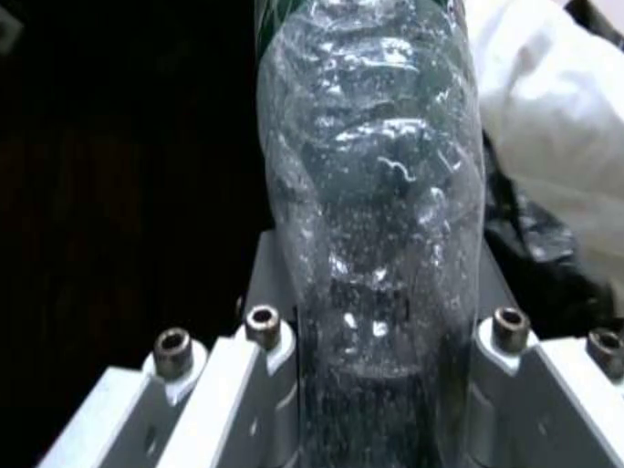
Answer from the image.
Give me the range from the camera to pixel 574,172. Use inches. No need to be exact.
14 in from the camera.
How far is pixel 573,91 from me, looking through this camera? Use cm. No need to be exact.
Approximately 36 cm.
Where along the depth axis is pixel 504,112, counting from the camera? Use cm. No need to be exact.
That's 36 cm.
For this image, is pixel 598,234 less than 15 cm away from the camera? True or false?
false
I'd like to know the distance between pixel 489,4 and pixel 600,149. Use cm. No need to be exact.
roughly 13 cm
